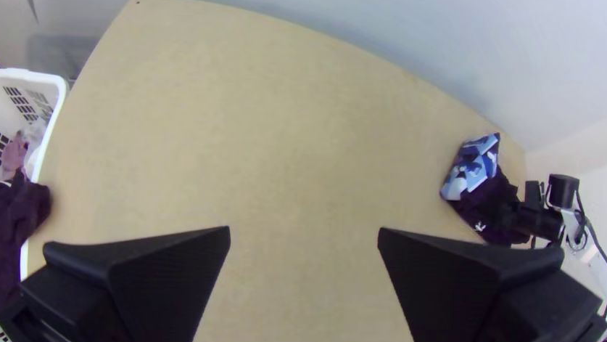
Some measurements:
### Estimate the camera's range to the spot at pixel (511, 175). (Unit: centimeters) Number only.
56.9

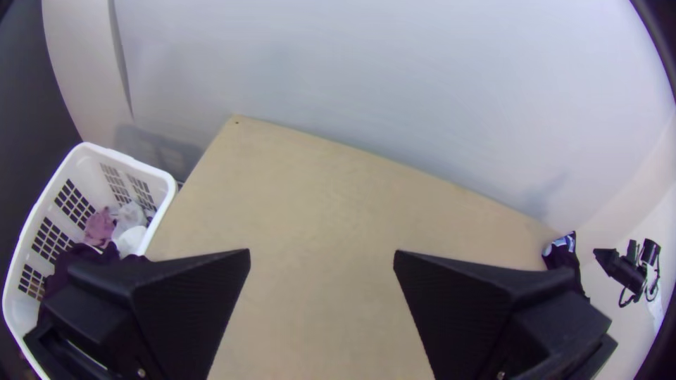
### Estimate the camera's range to the spot at pixel (132, 100). (Unit: centimeters) Number only.
52.8

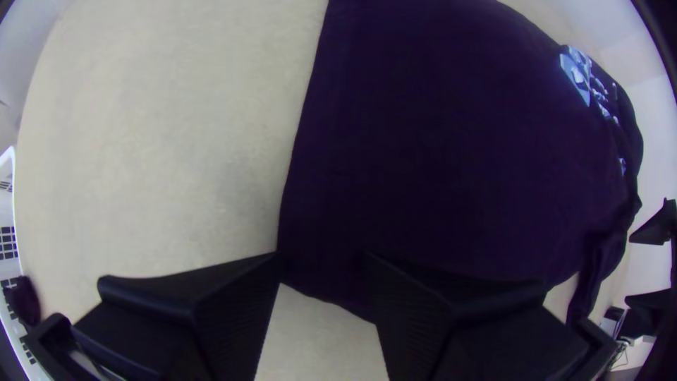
### Estimate the camera's range to the spot at pixel (441, 142). (Unit: centimeters) Number only.
12.4

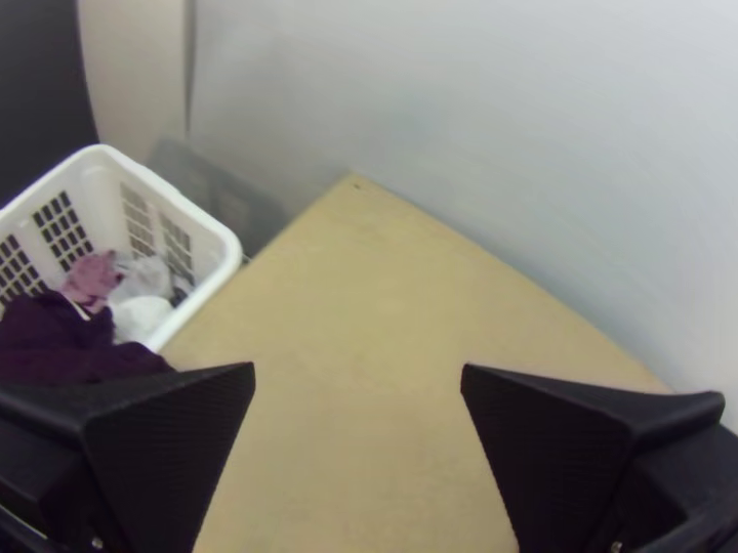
### Estimate the camera's range to the white basket at (223, 247). (Unit: centimeters) Number only.
40.7

